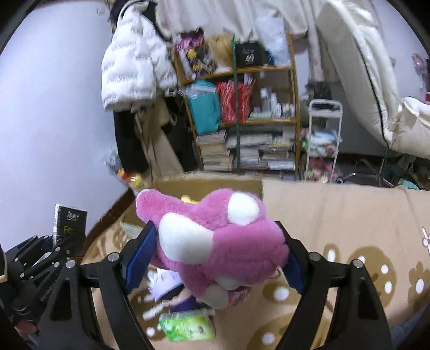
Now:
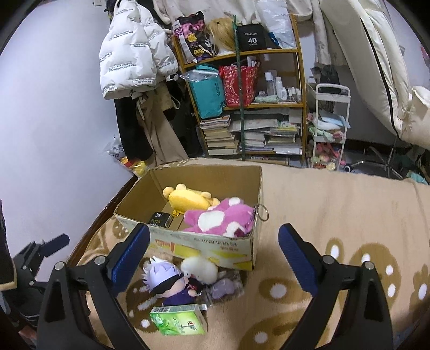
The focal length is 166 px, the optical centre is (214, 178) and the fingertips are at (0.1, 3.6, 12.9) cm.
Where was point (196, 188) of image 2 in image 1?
[199, 199]
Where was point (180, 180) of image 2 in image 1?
[184, 192]
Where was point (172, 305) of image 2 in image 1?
[180, 311]
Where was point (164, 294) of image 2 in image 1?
[171, 301]
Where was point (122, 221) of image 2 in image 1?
[126, 229]
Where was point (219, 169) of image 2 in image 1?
[221, 182]
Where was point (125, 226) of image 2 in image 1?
[128, 234]
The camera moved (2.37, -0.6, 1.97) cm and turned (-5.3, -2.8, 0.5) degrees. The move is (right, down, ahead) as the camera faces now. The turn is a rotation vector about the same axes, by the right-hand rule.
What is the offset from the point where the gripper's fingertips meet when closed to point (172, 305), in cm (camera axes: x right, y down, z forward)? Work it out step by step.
Same point in image 1: (180, 311)
Lens distortion: too large to triangulate
Depth by eye ~ 20.4 cm
Right of the camera ~ -6.7 cm
Down from the camera ~ 20.5 cm
Offset = (right, down, depth) - fingertips = (-6.7, 20.5, 20.4) - (0.1, 3.6, 12.9) = (-6.8, 16.9, 7.5) cm
Between the fingers? no
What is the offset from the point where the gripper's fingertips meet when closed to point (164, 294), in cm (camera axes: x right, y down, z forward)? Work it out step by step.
Same point in image 1: (171, 301)
Lens distortion: too large to triangulate
Depth by eye ~ 21.4 cm
Right of the camera ~ -8.1 cm
Down from the camera ~ 19.0 cm
Offset = (right, down, depth) - fingertips = (-8.1, 19.0, 21.4) - (0.1, 3.6, 12.9) = (-8.2, 15.4, 8.5) cm
Between the fingers? no
